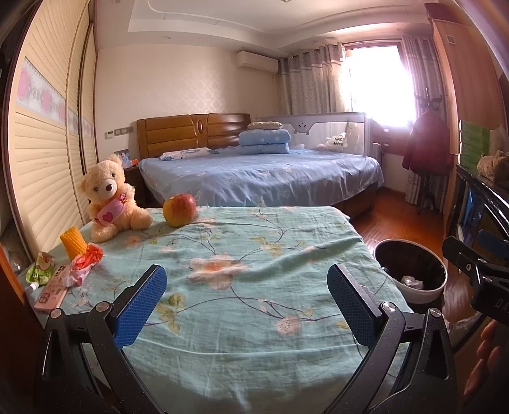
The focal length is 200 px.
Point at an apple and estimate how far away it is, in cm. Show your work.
Location: (179, 209)
Endpoints: (174, 195), (184, 225)
Size in the image = sqrt((184 - 174)^2 + (225 - 195)^2) = 32 px
Physical size: about 8.0 cm
Distance from the camera = focal length * physical size / size in the image = 200 * 8.0 / 32 = 50.0 cm
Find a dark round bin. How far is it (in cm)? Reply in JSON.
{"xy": [403, 258], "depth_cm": 37.0}
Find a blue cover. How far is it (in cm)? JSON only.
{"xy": [251, 137], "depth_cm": 188.5}
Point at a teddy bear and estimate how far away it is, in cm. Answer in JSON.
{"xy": [114, 210], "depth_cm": 41.8}
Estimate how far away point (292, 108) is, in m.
3.088
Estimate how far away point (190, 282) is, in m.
0.295
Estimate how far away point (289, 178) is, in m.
0.857
